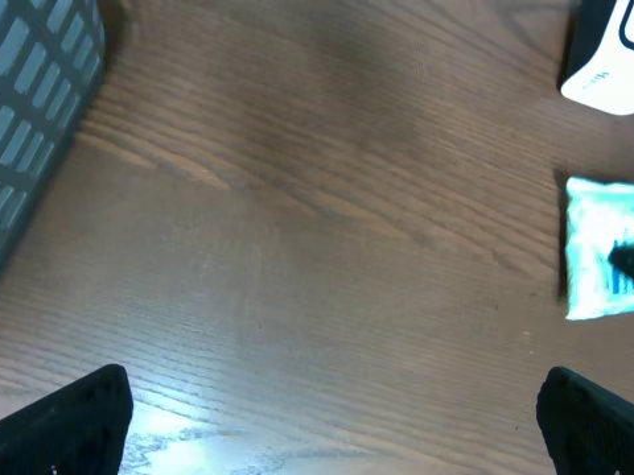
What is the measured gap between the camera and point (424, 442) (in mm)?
366

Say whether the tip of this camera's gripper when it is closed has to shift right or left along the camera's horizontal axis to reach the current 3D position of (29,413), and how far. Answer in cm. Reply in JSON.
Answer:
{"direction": "left", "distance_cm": 5.1}

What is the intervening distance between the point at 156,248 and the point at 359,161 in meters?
0.183

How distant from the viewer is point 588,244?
0.393 meters

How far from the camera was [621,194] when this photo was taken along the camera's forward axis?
1.341ft

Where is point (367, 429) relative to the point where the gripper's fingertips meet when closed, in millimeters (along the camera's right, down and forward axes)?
(41, 128, 263)

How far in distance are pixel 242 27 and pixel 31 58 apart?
0.635ft

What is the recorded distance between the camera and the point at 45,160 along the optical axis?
11.28 inches

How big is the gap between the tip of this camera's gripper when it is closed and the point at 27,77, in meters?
0.223

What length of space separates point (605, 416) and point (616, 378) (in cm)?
43.0

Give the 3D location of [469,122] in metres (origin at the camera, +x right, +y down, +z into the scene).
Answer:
(0.144, -0.109, 0.400)

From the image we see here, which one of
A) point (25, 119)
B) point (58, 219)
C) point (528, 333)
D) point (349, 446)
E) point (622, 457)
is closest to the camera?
point (622, 457)

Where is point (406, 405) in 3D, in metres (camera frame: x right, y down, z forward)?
(0.077, 0.145, 0.366)

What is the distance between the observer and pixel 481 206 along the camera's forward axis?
39.5 cm

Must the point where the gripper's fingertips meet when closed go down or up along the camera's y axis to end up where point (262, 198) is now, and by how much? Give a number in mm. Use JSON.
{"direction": "up", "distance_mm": 66}

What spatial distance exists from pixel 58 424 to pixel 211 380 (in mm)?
277

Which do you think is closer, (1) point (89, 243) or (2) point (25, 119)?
(2) point (25, 119)

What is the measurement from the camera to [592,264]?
39.0 centimetres

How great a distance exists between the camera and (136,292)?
334mm

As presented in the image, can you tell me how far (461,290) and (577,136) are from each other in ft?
0.672

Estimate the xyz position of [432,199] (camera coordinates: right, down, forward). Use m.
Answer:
(0.105, -0.034, 0.386)

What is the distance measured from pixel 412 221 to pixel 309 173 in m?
0.101

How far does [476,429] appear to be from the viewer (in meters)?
0.376

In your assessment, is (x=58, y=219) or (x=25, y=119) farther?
(x=58, y=219)

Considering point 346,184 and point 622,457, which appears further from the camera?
point 346,184

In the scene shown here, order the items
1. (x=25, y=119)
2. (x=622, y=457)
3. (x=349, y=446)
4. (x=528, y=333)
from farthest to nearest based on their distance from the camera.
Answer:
(x=528, y=333) > (x=349, y=446) > (x=25, y=119) > (x=622, y=457)

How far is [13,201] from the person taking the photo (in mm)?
269
